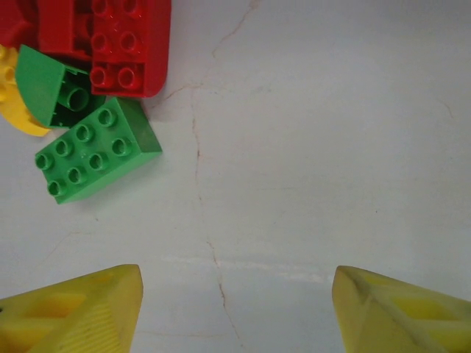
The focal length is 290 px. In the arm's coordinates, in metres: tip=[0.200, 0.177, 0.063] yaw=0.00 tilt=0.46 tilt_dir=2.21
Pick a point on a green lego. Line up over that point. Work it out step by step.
Green lego: at (54, 88)
Spot straight below the gripper: (268, 233)
Gap right in the image ≈ -0.097 m
Gap up in the image ≈ 0.071 m
Image right, in the arm's axes = (cos(yaw), sin(yaw)) = (cos(0.00), sin(0.00)) = (1.000, 0.000)
Image up, in the arm's axes = (-sin(yaw), cos(yaw)) = (0.000, 1.000)
Move = gap right × image right + gap up × image up = -0.097 × (1.000, 0.000) + 0.071 × (0.000, 1.000) = (-0.097, 0.071) m
Target = tip + move = (0.200, 0.177) + (-0.097, 0.071) = (0.103, 0.248) m
Distance to move = √((-0.097)² + 0.071²) = 0.120 m
Lined up before moving (within 0.02 m)? 0.120 ≥ 0.02, so no
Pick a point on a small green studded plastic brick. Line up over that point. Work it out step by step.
Small green studded plastic brick: at (113, 141)
Spot straight below the gripper: (268, 233)
Gap right in the image ≈ -0.071 m
Gap up in the image ≈ 0.046 m
Image right, in the arm's axes = (cos(yaw), sin(yaw)) = (cos(0.00), sin(0.00)) = (1.000, 0.000)
Image up, in the arm's axes = (-sin(yaw), cos(yaw)) = (0.000, 1.000)
Move = gap right × image right + gap up × image up = -0.071 × (1.000, 0.000) + 0.046 × (0.000, 1.000) = (-0.071, 0.046) m
Target = tip + move = (0.200, 0.177) + (-0.071, 0.046) = (0.129, 0.223) m
Distance to move = √((-0.071)² + 0.046²) = 0.085 m
Lined up before moving (within 0.02 m)? 0.085 ≥ 0.02, so no
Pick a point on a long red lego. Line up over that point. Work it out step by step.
Long red lego: at (131, 31)
Spot straight below the gripper: (268, 233)
Gap right in the image ≈ -0.061 m
Gap up in the image ≈ 0.096 m
Image right, in the arm's axes = (cos(yaw), sin(yaw)) = (cos(0.00), sin(0.00)) = (1.000, 0.000)
Image up, in the arm's axes = (-sin(yaw), cos(yaw)) = (0.000, 1.000)
Move = gap right × image right + gap up × image up = -0.061 × (1.000, 0.000) + 0.096 × (0.000, 1.000) = (-0.061, 0.096) m
Target = tip + move = (0.200, 0.177) + (-0.061, 0.096) = (0.139, 0.273) m
Distance to move = √((-0.061)² + 0.096²) = 0.114 m
Lined up before moving (within 0.02 m)? 0.114 ≥ 0.02, so no
